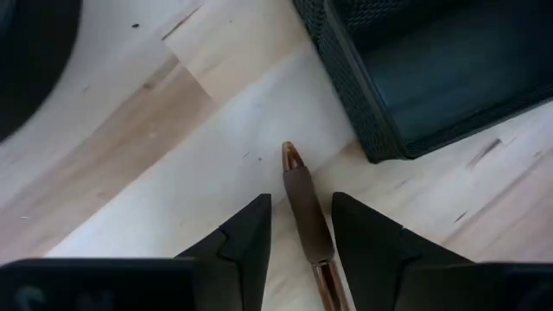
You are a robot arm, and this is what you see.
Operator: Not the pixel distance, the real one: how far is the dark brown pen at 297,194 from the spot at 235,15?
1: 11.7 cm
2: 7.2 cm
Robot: 2
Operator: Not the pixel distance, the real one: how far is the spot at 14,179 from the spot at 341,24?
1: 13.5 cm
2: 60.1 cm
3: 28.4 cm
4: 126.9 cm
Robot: 1
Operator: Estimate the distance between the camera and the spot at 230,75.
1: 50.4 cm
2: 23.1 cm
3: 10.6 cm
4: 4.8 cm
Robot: 3
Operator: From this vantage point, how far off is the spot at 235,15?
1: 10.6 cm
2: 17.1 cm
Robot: 1
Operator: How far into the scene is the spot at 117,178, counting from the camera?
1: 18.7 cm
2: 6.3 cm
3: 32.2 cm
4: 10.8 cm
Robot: 4
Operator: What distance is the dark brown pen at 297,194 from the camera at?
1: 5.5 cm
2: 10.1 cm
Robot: 2
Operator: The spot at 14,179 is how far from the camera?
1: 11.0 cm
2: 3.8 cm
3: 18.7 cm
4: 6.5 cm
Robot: 1
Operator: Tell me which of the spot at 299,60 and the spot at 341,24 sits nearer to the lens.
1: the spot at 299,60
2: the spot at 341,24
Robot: 2
